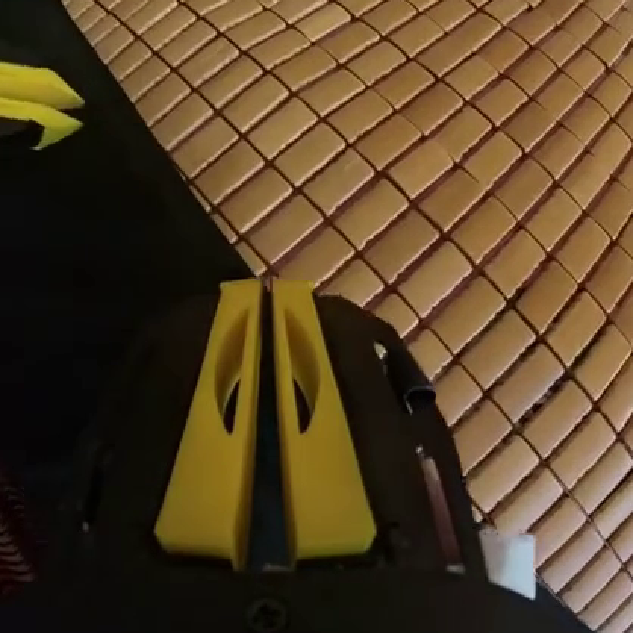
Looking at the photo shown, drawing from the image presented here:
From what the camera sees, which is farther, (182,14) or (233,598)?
(182,14)

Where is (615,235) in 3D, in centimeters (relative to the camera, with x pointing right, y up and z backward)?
(18.3, 4.5, -22.3)

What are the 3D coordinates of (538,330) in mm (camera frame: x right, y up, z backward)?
(120, -9, -215)

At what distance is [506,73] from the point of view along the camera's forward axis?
242 millimetres

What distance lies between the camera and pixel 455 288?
0.726ft

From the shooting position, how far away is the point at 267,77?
0.244 metres

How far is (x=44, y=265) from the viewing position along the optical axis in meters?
0.223

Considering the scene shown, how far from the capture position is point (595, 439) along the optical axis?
0.204 m

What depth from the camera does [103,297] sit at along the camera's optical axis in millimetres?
219

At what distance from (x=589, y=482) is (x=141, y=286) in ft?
0.880

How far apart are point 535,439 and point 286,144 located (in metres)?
0.214

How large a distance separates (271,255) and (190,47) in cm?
16.4

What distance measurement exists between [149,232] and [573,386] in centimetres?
24.8

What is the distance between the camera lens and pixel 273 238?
0.750 ft

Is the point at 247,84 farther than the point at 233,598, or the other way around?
the point at 247,84

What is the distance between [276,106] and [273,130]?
0.018 m

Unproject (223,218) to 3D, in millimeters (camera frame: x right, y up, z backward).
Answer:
(-52, 54, -231)

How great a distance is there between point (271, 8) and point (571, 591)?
0.416m

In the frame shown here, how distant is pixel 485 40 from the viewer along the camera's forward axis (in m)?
0.247

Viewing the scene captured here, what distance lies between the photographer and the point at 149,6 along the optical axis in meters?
0.255

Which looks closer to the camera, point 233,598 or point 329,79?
point 233,598
